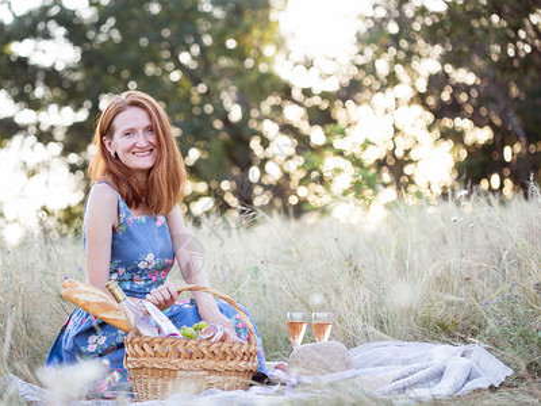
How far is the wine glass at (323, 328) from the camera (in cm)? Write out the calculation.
Edge pixels: (322, 312), (322, 342)
Physical size ≈ 14.6 cm
Size in pixels = 342 - 312 = 30 px
Focal length ≈ 690 px
Depth = focal length · physical size / size in pixels = 690 · 14.6 / 30 = 335.8 cm
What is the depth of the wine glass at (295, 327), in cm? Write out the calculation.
Edge pixels: (294, 312), (294, 347)
Physical size ≈ 17.2 cm
Size in pixels = 347 - 312 = 35 px
Depth = focal length · physical size / size in pixels = 690 · 17.2 / 35 = 339.1 cm
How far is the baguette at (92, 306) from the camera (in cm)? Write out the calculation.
Edge pixels: (62, 284), (127, 320)
Physical size ≈ 29.4 cm
Size in pixels = √((127 - 62)² + (320 - 284)²) = 74 px
Depth = focal length · physical size / size in pixels = 690 · 29.4 / 74 = 274.1 cm
